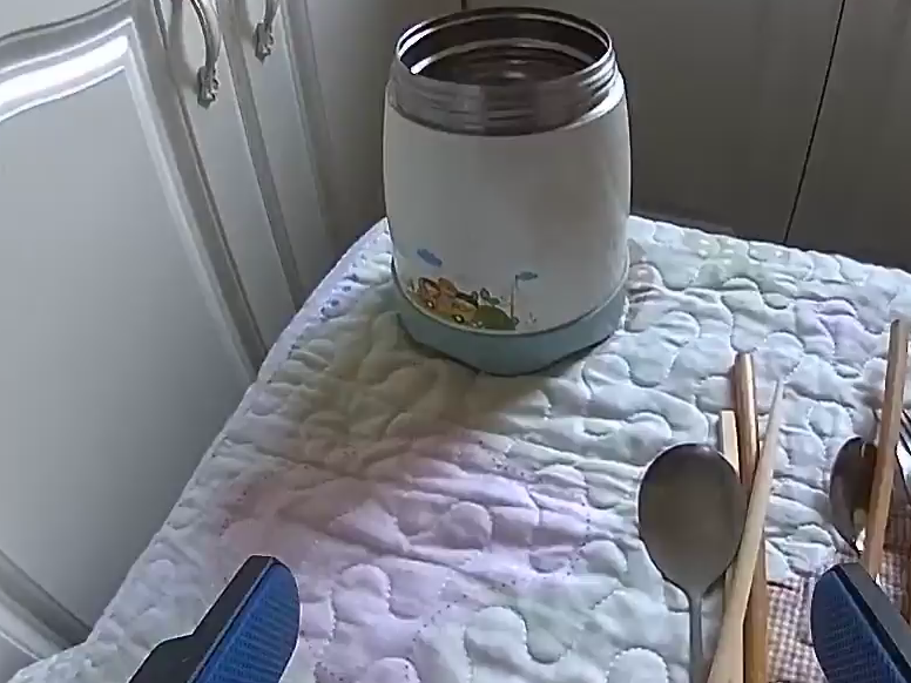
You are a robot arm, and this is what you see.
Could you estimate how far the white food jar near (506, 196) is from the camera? About 25 centimeters.
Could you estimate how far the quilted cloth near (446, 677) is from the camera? About 22 centimeters.
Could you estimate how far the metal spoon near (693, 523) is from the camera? About 25 centimeters.
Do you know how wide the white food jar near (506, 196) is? About 10 centimeters.
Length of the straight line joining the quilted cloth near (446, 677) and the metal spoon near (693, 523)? About 10 centimeters.
